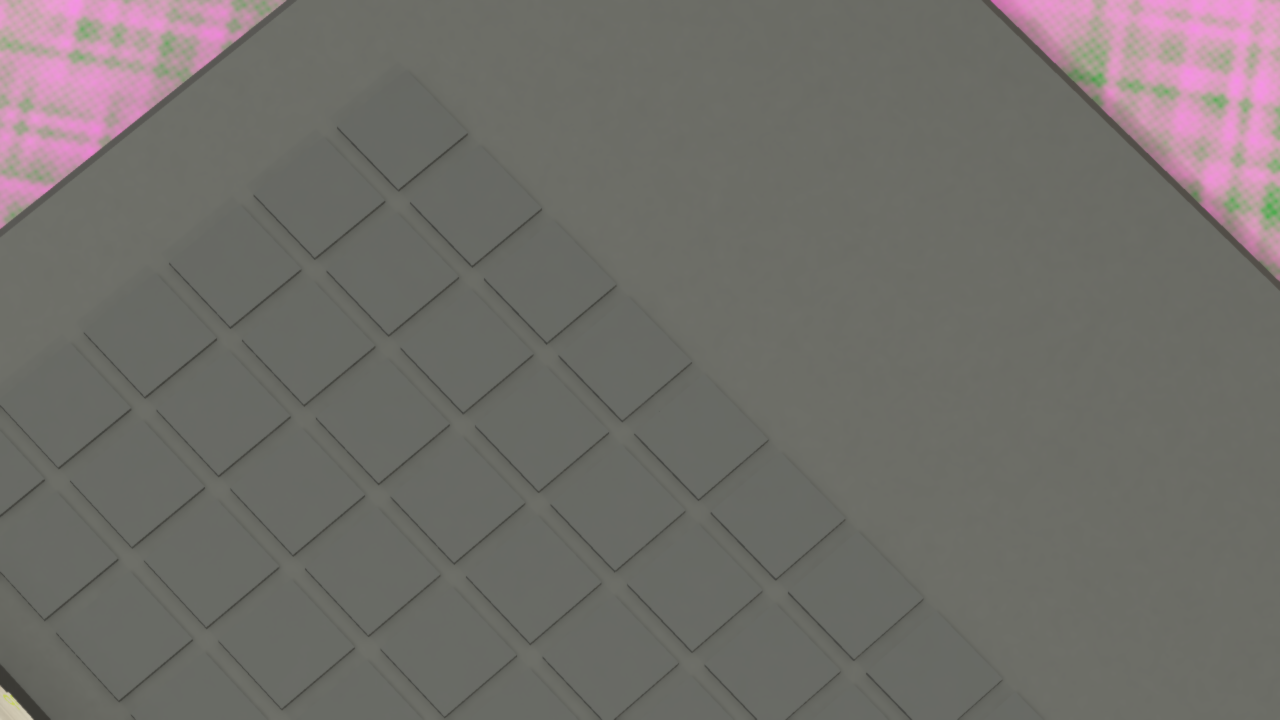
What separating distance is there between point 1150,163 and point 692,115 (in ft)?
0.261

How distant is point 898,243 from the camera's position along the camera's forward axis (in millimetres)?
878

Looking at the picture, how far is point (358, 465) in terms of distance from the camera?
86.1 cm

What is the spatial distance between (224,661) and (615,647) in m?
0.065

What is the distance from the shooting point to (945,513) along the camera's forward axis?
0.860 m

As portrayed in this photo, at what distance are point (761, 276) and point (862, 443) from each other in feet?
0.114

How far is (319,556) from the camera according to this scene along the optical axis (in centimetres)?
85.4

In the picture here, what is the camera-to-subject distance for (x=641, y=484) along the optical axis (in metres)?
0.860

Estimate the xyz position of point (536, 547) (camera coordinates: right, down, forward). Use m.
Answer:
(-0.017, 0.031, 0.855)

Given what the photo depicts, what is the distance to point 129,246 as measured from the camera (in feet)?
2.869

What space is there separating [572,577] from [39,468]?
92 millimetres

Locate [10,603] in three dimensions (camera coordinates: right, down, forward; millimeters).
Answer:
(-105, 40, 850)

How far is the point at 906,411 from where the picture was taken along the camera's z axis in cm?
86.7

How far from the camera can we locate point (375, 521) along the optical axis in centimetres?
85.6

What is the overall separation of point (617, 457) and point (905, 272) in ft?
0.197

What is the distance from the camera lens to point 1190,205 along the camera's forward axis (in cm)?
88.2

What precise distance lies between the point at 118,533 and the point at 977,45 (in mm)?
172

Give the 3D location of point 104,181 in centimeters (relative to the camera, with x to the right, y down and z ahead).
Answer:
(-9.2, -3.1, 87.9)
